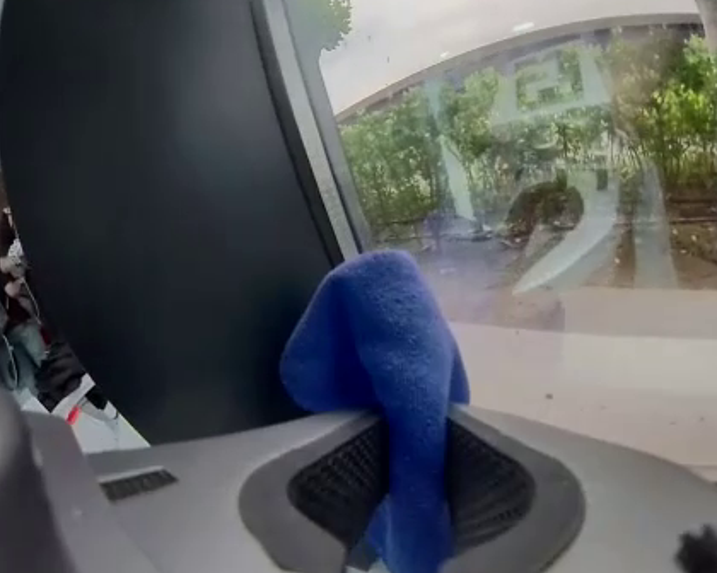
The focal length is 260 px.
Estimate depth: the blue cloth. 9.5cm.
